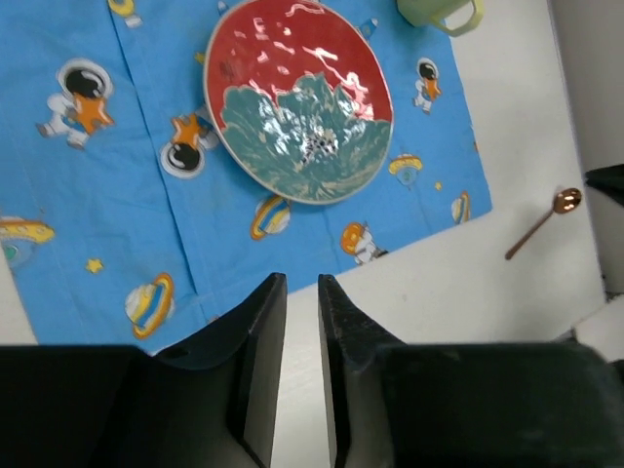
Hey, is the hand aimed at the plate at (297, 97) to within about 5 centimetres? No
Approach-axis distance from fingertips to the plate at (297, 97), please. 28.4 centimetres
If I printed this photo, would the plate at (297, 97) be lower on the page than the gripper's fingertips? No
